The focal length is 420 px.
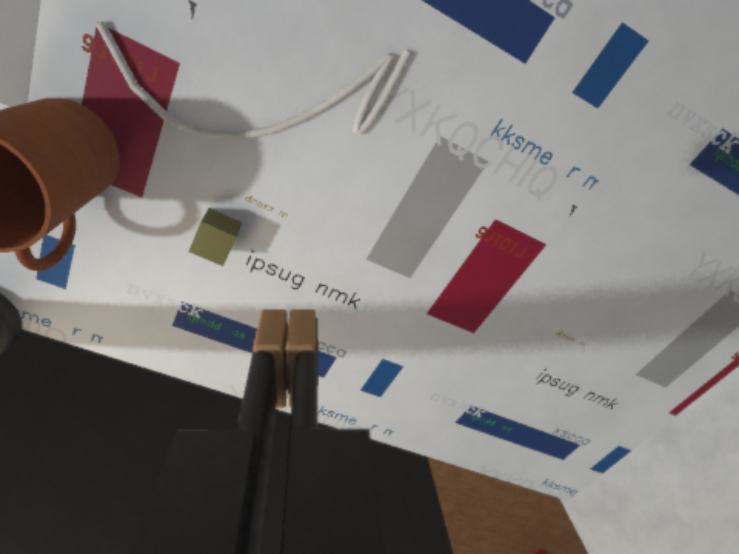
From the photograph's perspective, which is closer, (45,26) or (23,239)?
(23,239)

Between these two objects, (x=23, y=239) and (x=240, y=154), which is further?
(x=240, y=154)

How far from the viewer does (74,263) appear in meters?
0.40

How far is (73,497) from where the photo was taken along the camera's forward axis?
588mm

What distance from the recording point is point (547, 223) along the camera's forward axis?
1.438 ft

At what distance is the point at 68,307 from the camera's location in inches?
16.57

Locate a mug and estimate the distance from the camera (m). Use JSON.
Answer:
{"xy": [2, 186], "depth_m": 0.309}

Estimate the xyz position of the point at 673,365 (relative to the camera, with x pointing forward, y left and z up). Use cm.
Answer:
(55.8, -36.5, -10.8)

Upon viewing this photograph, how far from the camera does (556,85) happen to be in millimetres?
373

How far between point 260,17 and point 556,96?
0.822ft

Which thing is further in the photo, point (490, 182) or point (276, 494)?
point (276, 494)

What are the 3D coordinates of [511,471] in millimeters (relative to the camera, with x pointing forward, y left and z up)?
(638, -202, -282)

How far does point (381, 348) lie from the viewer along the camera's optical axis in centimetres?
49.6

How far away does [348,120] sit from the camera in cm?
36.4

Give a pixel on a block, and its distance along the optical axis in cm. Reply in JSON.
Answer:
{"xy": [214, 237], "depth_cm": 36.7}

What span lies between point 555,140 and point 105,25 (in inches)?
14.98

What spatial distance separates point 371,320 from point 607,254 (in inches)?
9.88

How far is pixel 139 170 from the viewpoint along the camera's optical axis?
0.36 meters

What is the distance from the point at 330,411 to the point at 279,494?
348 mm
